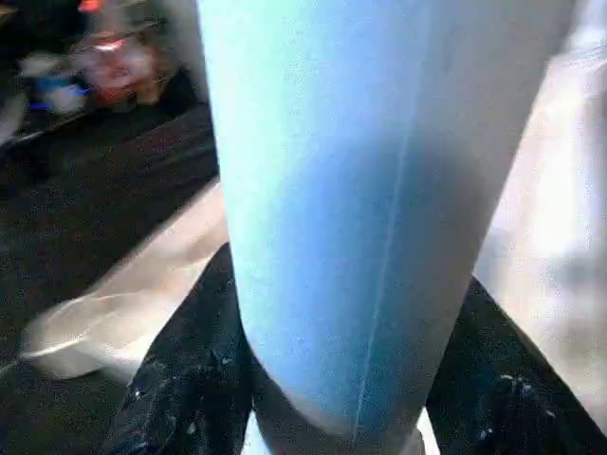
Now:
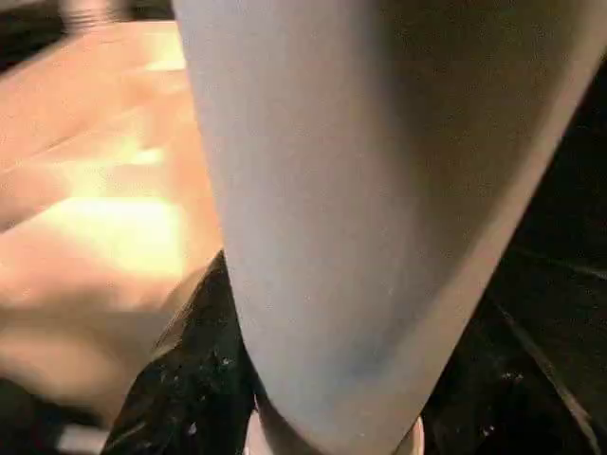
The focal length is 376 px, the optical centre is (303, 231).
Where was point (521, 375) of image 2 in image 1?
on the gripper
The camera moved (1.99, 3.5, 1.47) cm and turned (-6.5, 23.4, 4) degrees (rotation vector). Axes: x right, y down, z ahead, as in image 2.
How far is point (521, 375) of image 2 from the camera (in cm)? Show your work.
In image 1: it moves with the camera, so can't triangulate
Depth ≈ 6.2 cm
